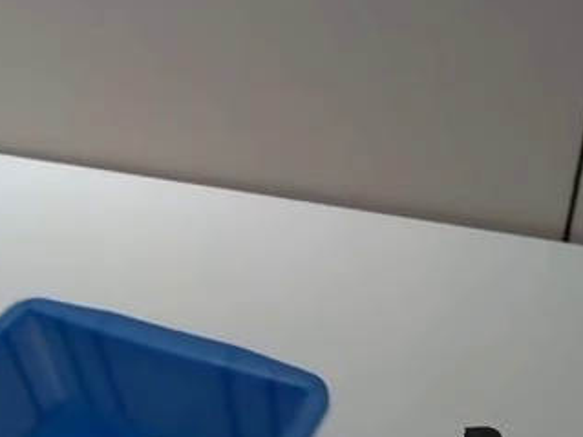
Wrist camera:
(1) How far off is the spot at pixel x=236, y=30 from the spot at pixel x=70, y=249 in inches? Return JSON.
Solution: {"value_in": 8.0}
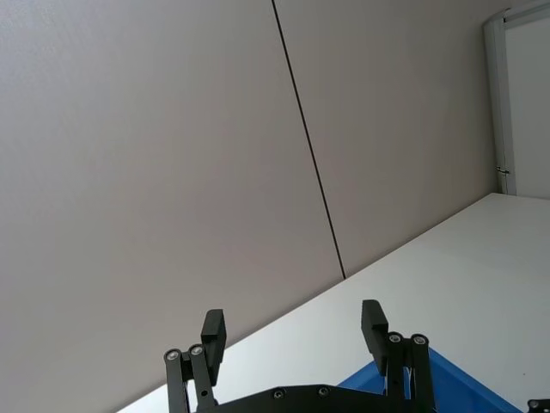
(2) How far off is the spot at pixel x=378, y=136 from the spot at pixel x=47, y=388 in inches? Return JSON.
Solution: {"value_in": 23.9}
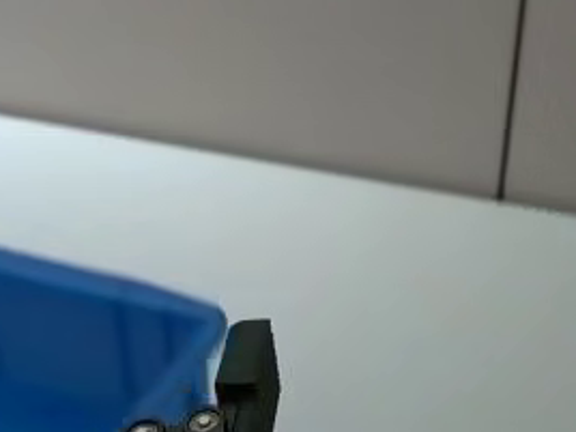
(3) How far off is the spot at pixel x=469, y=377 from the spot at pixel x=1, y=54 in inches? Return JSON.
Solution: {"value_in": 17.7}
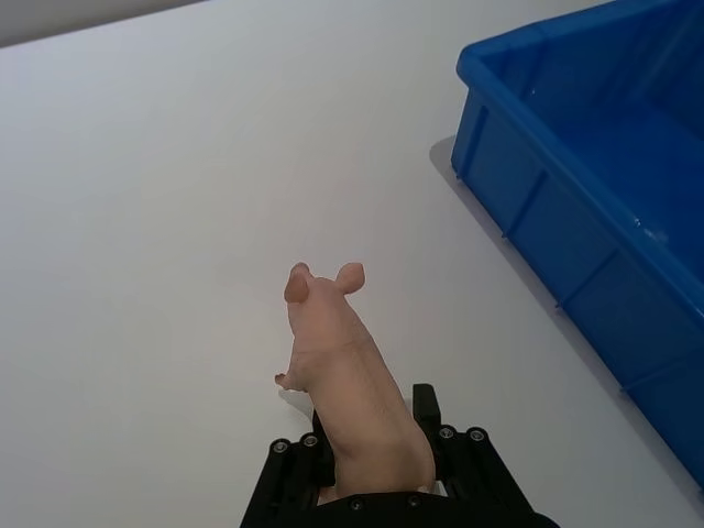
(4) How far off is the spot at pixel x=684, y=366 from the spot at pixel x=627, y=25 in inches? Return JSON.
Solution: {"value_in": 7.2}
